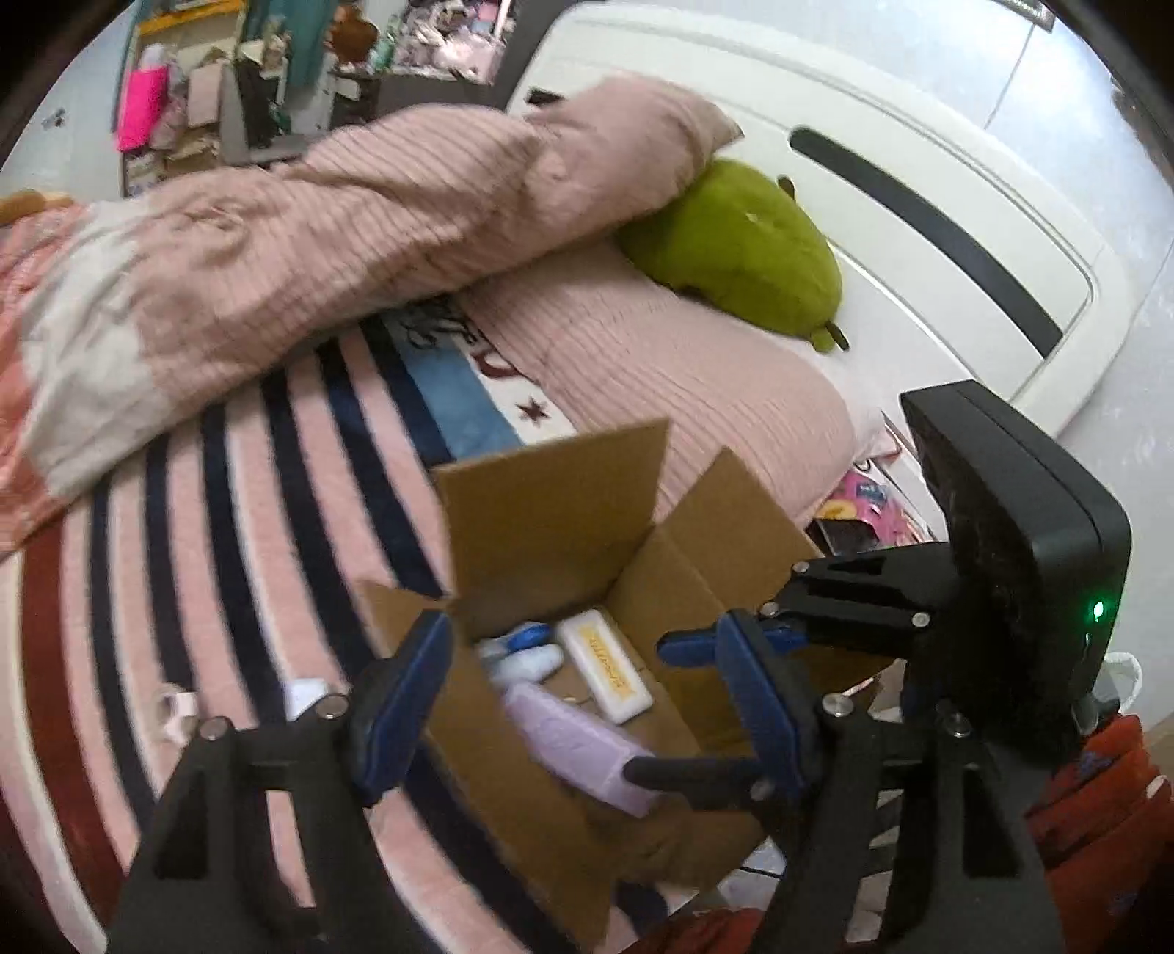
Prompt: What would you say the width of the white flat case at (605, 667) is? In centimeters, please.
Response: roughly 3.6 cm

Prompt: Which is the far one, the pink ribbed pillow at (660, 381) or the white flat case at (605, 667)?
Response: the pink ribbed pillow

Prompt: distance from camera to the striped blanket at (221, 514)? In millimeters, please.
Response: roughly 277 mm

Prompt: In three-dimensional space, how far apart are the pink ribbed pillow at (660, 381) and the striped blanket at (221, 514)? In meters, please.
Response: roughly 0.417 m

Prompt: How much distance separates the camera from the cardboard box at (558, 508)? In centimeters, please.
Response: roughly 21.9 cm

